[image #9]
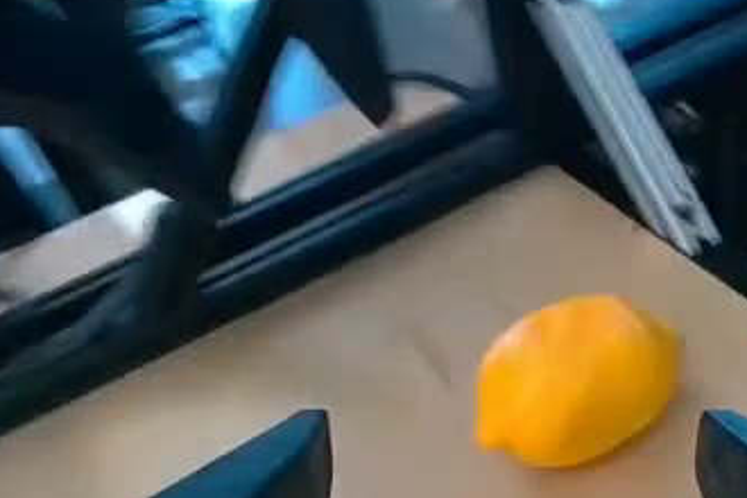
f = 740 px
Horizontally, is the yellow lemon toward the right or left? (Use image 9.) right
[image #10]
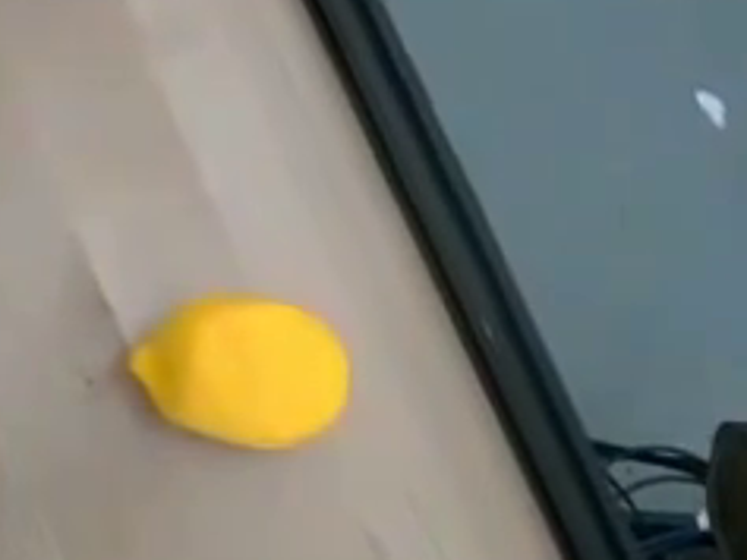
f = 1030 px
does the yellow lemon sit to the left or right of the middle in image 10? left
